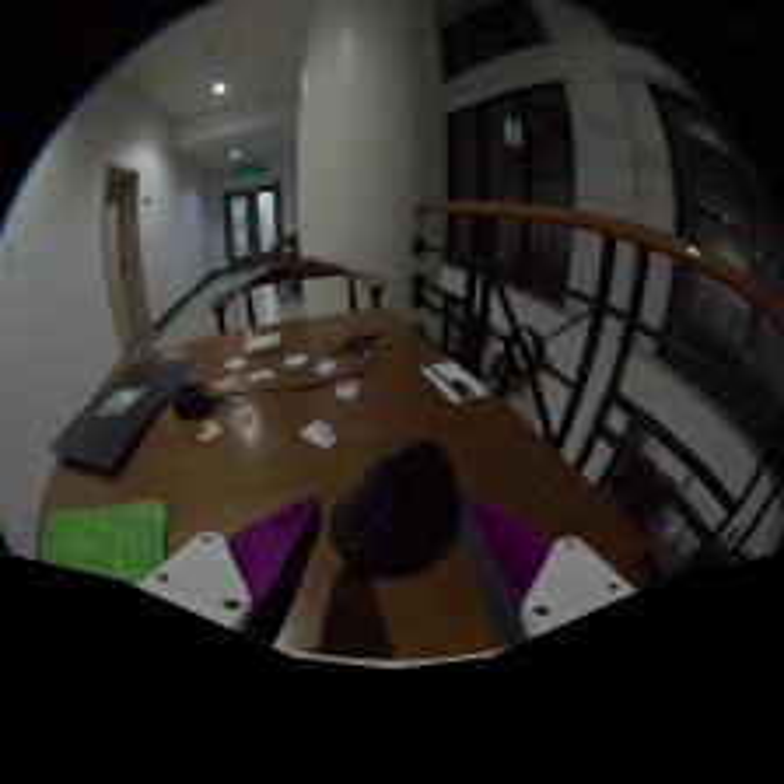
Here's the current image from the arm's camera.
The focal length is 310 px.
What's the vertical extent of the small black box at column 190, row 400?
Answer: 3.1 cm.
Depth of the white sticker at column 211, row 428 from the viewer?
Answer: 33.0 cm.
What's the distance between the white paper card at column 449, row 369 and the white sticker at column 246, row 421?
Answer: 29.8 cm.
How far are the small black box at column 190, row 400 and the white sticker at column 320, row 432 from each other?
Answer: 18.5 cm.
